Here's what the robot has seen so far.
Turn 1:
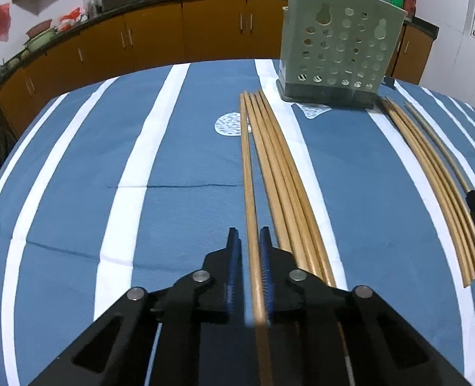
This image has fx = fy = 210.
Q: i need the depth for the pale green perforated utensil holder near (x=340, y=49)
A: 16.6 cm.
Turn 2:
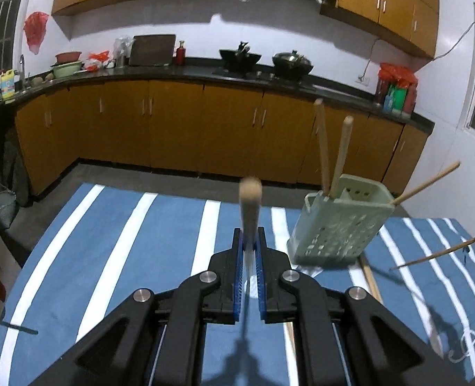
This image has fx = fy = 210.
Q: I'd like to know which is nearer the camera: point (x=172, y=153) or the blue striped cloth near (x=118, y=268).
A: The blue striped cloth near (x=118, y=268).
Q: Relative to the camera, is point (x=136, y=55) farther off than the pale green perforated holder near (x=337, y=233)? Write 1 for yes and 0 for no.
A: 1
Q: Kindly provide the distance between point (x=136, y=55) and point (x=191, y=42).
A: 51.6 cm.
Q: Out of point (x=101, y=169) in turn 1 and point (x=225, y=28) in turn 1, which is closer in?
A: Point (x=101, y=169) in turn 1.
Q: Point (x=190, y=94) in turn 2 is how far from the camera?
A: 123.5 cm.
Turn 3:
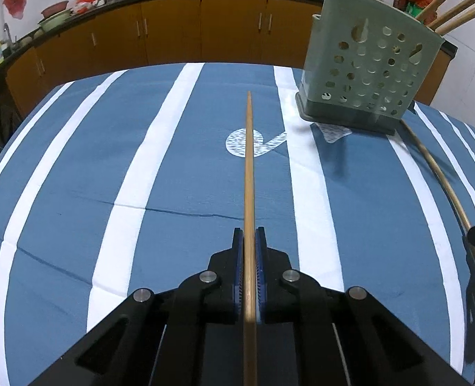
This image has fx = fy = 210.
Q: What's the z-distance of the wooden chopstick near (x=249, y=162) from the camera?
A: 16.0 cm.
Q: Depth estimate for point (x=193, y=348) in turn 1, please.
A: 5.1 cm.
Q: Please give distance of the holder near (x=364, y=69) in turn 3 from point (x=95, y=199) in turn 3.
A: 25.9 cm.
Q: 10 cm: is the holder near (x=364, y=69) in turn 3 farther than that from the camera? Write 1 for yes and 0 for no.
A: 1
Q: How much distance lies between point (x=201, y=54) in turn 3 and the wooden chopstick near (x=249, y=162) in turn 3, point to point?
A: 130.9 cm.
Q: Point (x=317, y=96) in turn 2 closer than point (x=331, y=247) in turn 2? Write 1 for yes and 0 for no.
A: 0
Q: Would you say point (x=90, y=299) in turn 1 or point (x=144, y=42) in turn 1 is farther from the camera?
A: Point (x=144, y=42) in turn 1.
